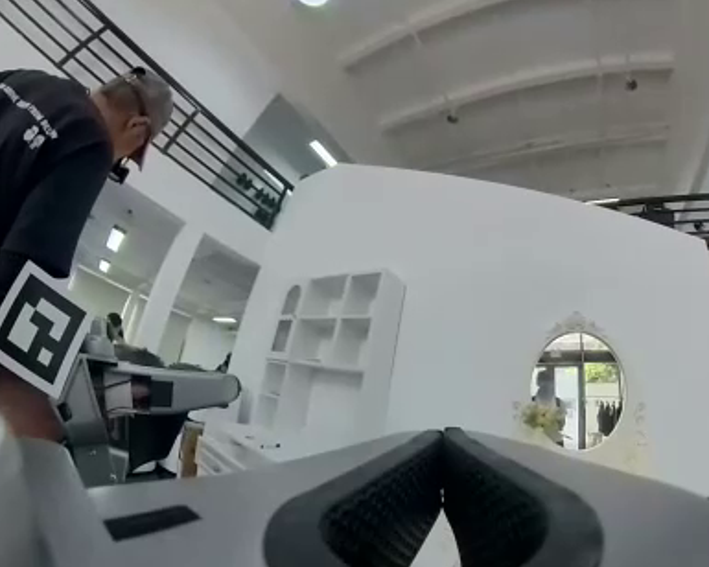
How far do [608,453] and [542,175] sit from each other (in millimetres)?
5792

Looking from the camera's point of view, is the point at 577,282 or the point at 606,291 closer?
the point at 606,291

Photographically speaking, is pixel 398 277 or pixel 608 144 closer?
pixel 398 277

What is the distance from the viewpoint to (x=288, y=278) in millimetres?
2881

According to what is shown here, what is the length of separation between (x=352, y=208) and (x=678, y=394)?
2823 millimetres

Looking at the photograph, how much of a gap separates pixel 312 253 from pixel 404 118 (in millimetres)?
3808

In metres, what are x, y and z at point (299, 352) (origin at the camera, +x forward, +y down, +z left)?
(1.993, 0.478, 0.398)

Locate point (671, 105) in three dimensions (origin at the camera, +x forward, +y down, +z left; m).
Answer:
(2.273, -3.320, -5.117)

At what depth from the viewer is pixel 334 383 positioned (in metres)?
1.918

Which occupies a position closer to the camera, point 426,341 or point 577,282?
point 577,282

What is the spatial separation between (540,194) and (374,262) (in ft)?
4.366

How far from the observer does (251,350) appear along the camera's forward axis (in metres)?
2.752

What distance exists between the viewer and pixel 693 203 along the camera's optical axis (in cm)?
182.7

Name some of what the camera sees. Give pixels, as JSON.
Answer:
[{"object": "mirror", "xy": [577, 383]}]

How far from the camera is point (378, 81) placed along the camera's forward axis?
452.7 cm

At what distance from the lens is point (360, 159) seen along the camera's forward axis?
508.1cm

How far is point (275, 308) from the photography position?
2.796 metres

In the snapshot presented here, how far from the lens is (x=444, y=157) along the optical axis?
17.539 ft
